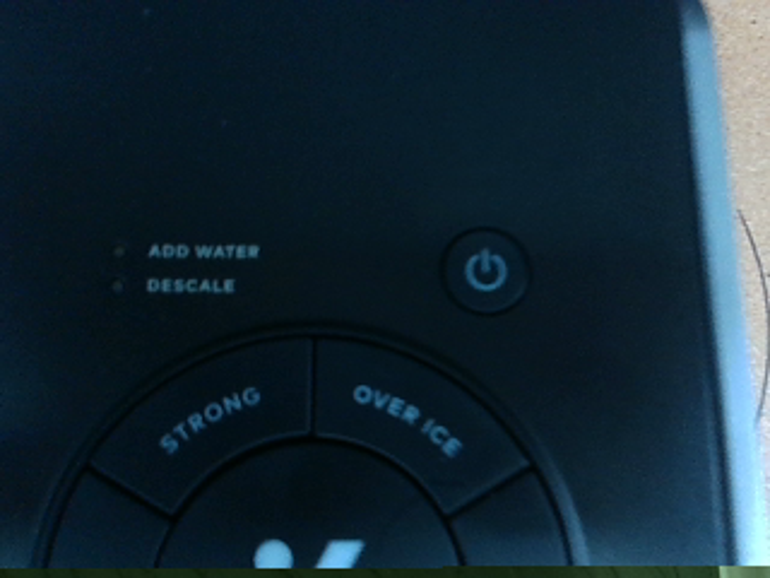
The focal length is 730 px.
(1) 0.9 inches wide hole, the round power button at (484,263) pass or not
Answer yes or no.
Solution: yes
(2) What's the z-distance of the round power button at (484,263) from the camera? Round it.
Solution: 0.10 metres
